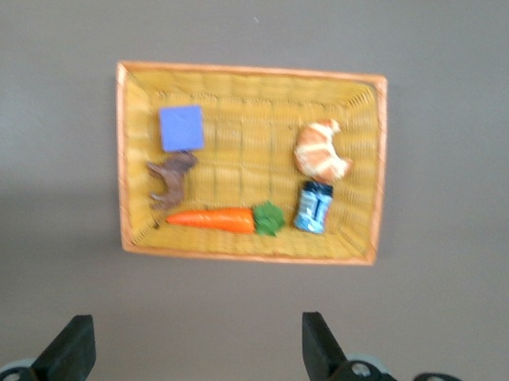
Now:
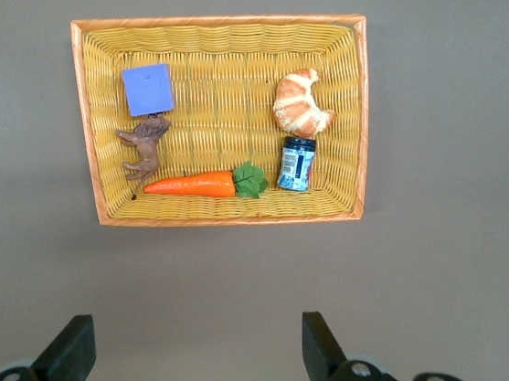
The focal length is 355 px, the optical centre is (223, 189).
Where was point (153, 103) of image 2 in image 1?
[185, 141]
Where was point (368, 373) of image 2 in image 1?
on the gripper
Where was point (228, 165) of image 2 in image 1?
[249, 203]
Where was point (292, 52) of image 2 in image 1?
[317, 103]
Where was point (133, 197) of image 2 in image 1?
[156, 226]
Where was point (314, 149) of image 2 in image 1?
[332, 194]
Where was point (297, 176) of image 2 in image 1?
[313, 219]
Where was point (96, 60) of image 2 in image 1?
[136, 97]
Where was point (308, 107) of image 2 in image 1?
[328, 154]
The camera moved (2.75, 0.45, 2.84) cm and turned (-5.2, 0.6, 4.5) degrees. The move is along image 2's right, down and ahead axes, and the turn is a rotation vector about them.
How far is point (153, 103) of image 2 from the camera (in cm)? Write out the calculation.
Match in image 1: (185, 141)
Lens distortion: small
Without the rotation = (185, 141) rotated by (5.2, -0.6, -4.5) degrees = (176, 111)
Parallax in x = 176 − 153 = 23 px
Pixels from centre = 176 − 223 = -47 px
Depth = (focal length × move right − pixels from centre × move ahead) / parallax = (355 × 2.75 − (-47) × 2.84) / 23 = (976.25 − (-133.48)) / 23 = 1109.73 / 23 = 48.2 cm
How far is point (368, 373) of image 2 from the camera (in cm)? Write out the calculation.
Match in image 1: it moves with the camera, so can't triangulate
Estimated depth ≈ 10.1 cm
